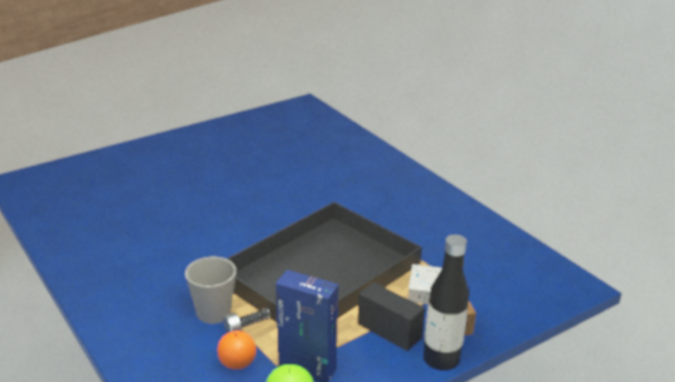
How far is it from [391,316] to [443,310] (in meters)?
0.114

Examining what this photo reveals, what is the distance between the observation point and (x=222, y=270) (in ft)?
4.435

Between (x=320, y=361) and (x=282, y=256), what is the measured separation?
1.131 ft

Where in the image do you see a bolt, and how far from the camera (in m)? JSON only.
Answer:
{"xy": [244, 320], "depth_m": 1.304}

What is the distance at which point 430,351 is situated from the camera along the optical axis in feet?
4.077

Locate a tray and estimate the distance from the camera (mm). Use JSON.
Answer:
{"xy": [324, 255], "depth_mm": 1507}

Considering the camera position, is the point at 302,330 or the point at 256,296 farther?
the point at 256,296

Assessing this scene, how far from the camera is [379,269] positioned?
147.2 cm

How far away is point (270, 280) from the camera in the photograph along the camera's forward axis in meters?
1.435

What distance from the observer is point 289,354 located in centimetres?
121.4

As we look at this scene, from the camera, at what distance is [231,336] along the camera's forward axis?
122.8 cm

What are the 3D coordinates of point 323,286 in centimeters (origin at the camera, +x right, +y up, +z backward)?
(-2.1, -14.0, -114.8)

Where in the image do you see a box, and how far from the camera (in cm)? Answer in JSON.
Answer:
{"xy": [391, 316], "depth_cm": 127.5}

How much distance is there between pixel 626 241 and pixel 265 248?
5.443ft

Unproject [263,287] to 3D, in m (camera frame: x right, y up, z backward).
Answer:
(-0.133, -0.175, -1.416)

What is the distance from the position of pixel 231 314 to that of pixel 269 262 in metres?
0.205

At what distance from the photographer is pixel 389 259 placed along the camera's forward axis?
1.500 meters

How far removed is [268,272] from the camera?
145.7cm
